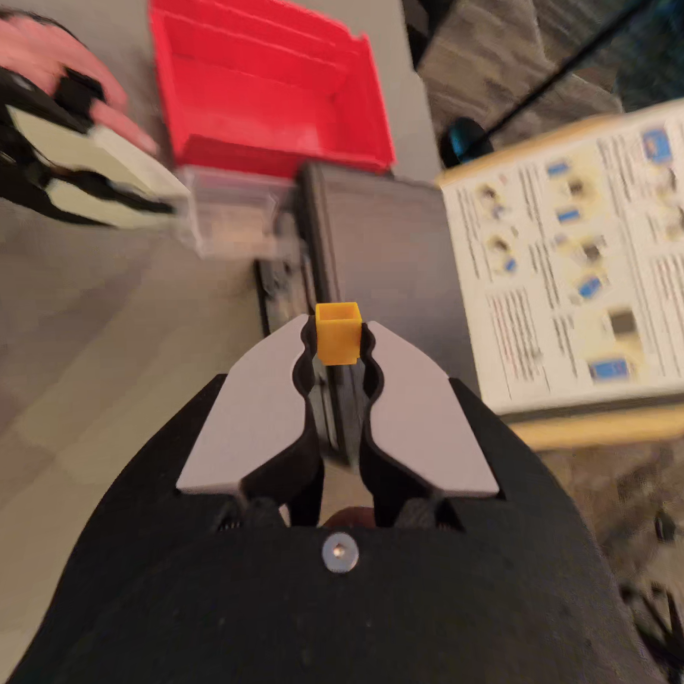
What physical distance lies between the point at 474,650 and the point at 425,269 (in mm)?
282

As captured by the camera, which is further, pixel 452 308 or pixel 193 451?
pixel 452 308

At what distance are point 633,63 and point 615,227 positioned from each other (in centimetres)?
504.6

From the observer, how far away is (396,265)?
0.908ft

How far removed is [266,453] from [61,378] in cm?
38.1

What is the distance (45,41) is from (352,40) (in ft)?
1.39

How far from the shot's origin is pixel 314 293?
0.25 m

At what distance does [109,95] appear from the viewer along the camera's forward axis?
22.1 cm

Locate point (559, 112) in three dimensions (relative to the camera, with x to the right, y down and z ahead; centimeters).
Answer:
(172.2, -181.3, 244.1)

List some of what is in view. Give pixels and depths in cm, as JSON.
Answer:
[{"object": "small hollow yellow block", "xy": [337, 333], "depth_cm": 13.3}, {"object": "red bin", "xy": [267, 85], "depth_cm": 48.9}, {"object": "printed instruction sheet", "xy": [581, 252], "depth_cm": 32.9}, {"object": "drawer", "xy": [232, 220], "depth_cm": 27.1}]

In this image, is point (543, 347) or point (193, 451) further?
point (543, 347)

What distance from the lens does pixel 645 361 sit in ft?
1.02

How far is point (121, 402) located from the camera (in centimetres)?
34.1

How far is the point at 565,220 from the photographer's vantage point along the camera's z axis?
333mm

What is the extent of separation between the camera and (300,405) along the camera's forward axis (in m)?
0.08

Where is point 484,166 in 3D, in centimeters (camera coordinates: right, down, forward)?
(16.6, -20.4, 35.7)

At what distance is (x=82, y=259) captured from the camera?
345 mm
